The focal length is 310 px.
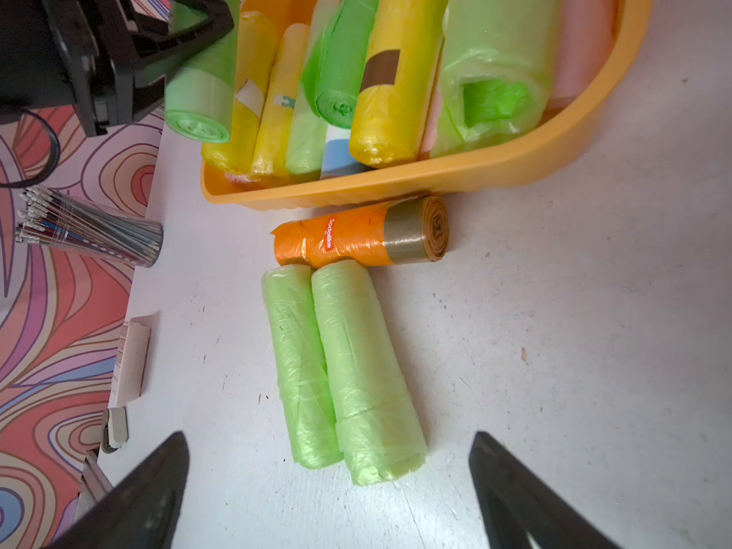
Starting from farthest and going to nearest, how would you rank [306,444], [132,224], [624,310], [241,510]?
[132,224] > [241,510] > [306,444] > [624,310]

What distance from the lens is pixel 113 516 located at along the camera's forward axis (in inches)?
2.29

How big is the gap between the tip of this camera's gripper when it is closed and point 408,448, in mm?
115

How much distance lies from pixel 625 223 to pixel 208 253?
17.52 inches

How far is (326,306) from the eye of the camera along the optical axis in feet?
0.750

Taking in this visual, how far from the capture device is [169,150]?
23.00 inches

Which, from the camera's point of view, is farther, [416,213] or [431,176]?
[416,213]

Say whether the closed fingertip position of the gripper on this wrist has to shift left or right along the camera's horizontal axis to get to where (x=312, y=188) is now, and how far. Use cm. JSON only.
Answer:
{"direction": "left", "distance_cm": 2.9}

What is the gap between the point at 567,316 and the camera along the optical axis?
7.57 inches

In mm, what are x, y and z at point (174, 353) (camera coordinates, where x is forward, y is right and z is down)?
(430, -288, 111)

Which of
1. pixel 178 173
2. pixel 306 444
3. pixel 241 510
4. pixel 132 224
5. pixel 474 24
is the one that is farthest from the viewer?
pixel 178 173

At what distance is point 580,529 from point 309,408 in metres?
0.185

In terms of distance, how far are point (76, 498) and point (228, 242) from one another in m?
0.607

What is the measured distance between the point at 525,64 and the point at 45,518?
2.979 feet

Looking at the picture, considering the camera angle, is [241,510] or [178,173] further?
[178,173]

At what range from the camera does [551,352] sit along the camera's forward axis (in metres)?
0.193

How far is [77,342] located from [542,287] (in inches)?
30.09

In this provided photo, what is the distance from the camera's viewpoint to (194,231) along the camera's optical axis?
1.522 feet

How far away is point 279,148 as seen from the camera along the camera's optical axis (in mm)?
294

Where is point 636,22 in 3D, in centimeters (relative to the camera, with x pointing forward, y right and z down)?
(13.4, 10.4, -9.2)

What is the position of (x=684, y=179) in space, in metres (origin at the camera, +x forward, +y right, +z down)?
(0.178, 0.159, -0.045)

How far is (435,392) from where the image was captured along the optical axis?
22.3 centimetres

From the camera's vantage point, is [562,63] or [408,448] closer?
[562,63]

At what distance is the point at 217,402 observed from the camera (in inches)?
13.97

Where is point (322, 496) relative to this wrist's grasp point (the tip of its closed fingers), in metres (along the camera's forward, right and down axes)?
(0.162, -0.026, 0.123)

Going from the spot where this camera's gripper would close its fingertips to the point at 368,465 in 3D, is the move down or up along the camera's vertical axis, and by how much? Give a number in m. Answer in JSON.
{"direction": "down", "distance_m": 0.057}

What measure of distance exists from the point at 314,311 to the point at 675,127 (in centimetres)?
23.6
